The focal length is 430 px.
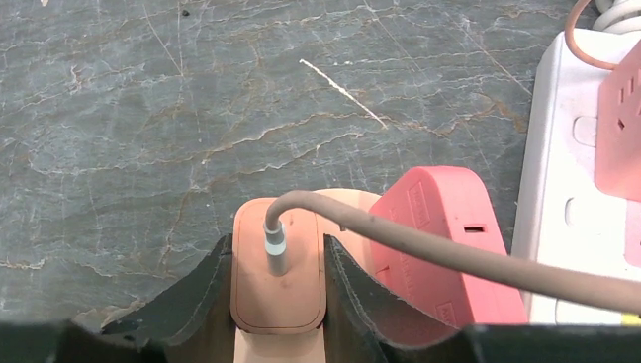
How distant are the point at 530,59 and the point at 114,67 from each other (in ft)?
0.830

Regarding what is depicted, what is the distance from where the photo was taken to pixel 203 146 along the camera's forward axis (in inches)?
9.39

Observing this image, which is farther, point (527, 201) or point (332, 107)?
point (332, 107)

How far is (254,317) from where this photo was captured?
0.389 feet

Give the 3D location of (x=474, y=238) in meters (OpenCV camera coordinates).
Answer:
(0.043, 0.016, 0.122)

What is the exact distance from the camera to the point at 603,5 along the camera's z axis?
0.848ft

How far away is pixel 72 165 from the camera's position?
0.236 meters

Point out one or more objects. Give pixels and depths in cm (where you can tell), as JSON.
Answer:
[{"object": "white power strip", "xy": [560, 186], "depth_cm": 18.9}, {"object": "peach plug", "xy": [278, 300], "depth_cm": 12.2}, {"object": "grey cable", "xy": [461, 260]}, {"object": "red-pink socket block", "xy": [435, 226]}]

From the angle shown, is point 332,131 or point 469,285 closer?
point 469,285

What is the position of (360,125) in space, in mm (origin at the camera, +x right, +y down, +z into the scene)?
(22, -31, 241)

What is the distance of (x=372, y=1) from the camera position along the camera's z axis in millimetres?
281

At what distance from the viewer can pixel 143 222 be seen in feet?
0.720

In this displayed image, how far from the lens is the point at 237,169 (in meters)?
0.231

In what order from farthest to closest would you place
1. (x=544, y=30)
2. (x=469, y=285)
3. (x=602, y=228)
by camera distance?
(x=544, y=30) → (x=602, y=228) → (x=469, y=285)

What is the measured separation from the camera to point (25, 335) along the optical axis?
0.104 feet

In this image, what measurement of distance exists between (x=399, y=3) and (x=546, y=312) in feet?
0.660

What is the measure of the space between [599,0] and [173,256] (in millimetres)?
276

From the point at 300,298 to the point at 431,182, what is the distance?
52 millimetres
